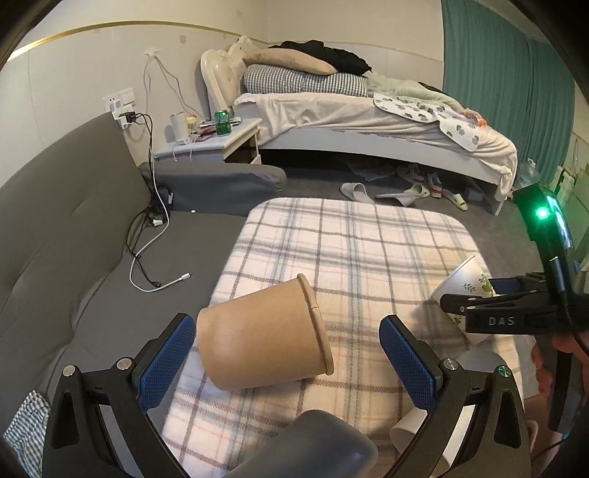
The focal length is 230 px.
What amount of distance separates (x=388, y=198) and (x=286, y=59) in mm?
1151

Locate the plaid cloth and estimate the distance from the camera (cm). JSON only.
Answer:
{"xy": [350, 239], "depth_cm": 31.1}

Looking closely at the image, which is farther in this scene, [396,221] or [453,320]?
[396,221]

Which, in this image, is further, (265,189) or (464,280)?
(265,189)

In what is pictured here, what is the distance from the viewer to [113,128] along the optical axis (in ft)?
1.68

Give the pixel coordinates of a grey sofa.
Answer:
(74,228)

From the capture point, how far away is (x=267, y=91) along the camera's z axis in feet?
3.88

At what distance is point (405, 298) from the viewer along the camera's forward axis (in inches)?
9.28

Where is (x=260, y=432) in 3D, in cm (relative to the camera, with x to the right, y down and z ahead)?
(-2.2, 15.4, 14.7)

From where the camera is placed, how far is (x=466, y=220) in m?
1.12

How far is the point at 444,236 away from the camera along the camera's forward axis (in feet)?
0.99

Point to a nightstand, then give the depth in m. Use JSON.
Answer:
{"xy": [217, 140], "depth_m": 0.835}

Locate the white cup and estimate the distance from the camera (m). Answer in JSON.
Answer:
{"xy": [462, 283], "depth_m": 0.173}

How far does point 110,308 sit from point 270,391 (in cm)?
54.0

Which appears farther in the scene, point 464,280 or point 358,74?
point 358,74

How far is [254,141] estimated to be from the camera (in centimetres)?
119.6

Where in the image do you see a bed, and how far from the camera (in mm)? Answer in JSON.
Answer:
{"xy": [368, 110], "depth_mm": 1037}

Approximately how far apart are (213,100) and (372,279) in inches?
55.29

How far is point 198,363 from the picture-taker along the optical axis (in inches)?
7.66

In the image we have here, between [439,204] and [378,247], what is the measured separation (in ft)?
4.41

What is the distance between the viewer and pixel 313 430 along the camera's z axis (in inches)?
4.14

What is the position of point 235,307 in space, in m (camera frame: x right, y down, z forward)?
(-0.037, 0.040, 0.158)

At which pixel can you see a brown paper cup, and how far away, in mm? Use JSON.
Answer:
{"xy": [263, 336], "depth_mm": 140}
